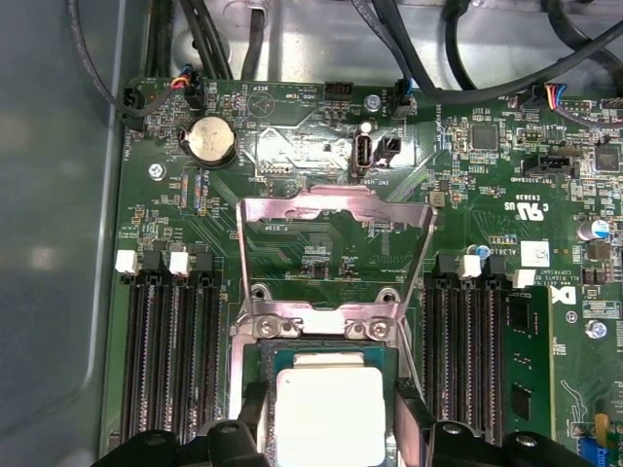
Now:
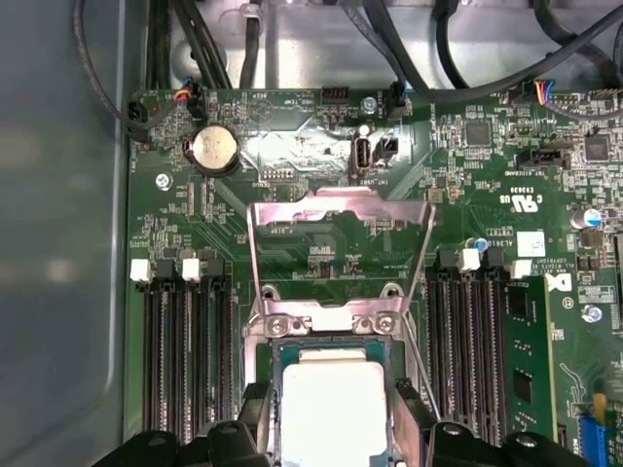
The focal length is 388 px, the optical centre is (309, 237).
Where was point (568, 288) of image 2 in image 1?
[573, 301]
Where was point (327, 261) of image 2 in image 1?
[322, 261]
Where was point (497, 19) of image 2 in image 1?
[509, 22]
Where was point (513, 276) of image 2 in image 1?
[515, 286]
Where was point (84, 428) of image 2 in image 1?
[57, 424]
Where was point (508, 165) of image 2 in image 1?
[514, 171]
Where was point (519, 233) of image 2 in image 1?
[523, 242]
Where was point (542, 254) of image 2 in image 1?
[546, 265]
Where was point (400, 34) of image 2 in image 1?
[409, 32]
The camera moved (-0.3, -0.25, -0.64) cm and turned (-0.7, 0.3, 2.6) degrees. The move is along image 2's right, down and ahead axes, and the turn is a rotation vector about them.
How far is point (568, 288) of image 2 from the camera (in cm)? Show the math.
Match in image 1: (573, 301)
Lens distortion: small
Corrected for the turn = (573, 301) rotated by (0.7, -0.3, -2.6) degrees = (572, 284)
Disparity in x = 572 - 568 = 4 px, too small to triangulate
Estimated depth ≈ 17.7 cm
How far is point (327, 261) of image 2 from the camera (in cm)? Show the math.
Match in image 1: (322, 261)
Lens distortion: small
Corrected for the turn = (322, 261) rotated by (0.7, -0.3, -2.6) degrees = (321, 256)
Disparity in x = 321 - 327 = -6 px, too small to triangulate
Estimated depth ≈ 17.4 cm
